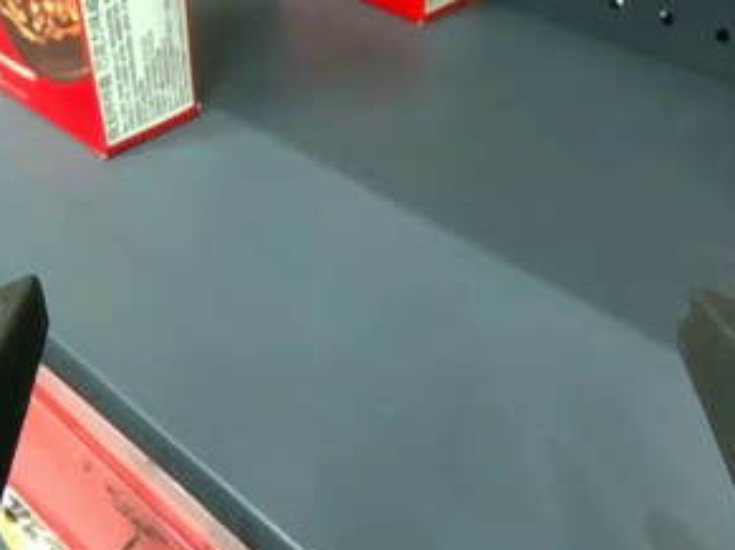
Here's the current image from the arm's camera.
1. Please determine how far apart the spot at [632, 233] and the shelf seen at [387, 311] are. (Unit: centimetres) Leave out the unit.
9
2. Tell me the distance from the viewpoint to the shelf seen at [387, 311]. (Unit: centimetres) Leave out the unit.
26
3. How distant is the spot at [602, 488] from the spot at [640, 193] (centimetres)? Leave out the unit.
13
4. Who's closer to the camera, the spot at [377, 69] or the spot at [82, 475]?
spot at [82, 475]
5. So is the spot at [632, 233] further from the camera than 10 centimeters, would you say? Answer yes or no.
yes
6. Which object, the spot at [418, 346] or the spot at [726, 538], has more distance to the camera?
spot at [418, 346]
